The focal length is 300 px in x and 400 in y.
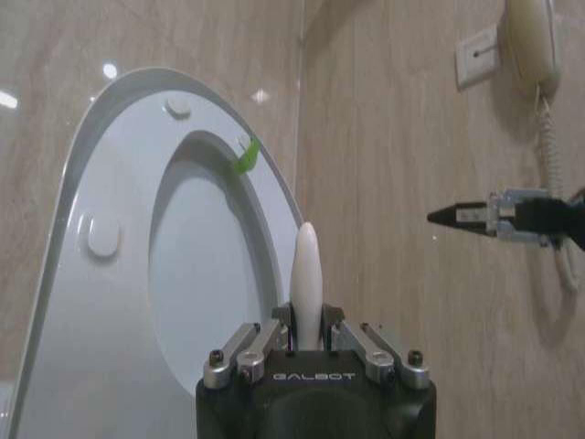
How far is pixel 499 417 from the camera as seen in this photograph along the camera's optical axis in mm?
565

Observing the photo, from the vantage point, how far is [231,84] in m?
0.907

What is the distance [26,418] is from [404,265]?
0.722 m

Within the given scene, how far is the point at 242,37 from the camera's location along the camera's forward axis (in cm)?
96.6

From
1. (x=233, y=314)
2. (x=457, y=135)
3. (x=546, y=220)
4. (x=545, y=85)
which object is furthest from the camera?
(x=457, y=135)

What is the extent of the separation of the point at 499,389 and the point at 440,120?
49.0 centimetres

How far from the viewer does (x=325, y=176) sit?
101.8 cm

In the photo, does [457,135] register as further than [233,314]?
Yes

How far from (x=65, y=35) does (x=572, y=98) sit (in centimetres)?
102.8

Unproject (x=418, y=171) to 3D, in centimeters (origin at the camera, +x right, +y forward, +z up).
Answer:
(32.9, 79.0, 10.5)

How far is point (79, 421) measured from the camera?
0.873ft

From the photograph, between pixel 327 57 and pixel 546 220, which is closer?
pixel 546 220

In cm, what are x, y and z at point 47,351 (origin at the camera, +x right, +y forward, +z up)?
(-21.1, 25.1, -8.1)

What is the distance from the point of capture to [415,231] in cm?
75.9

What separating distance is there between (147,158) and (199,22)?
1.972 ft

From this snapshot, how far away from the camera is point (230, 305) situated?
483mm

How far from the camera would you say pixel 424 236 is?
740 mm
